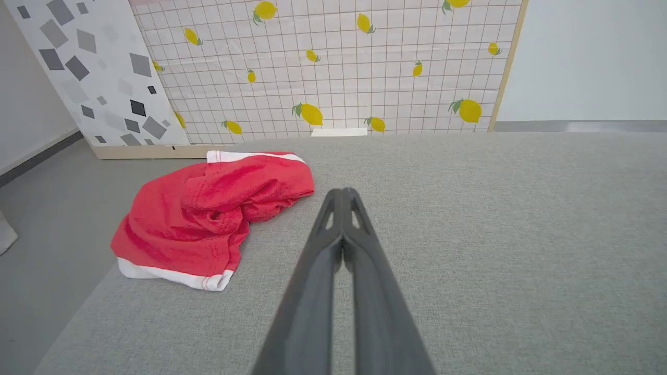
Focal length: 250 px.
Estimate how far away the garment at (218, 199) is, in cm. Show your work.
Physical span ≈ 19.3 cm
Edges: (144, 279), (262, 153)
Span in pixels = √((262 - 144)² + (279 - 153)²) = 173 px
Distance = focal length · physical span / span in pixels = 250 · 19.3 / 173 = 27.9 cm
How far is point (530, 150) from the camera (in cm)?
39.2
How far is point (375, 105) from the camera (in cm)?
93.8
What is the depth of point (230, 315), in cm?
22.5
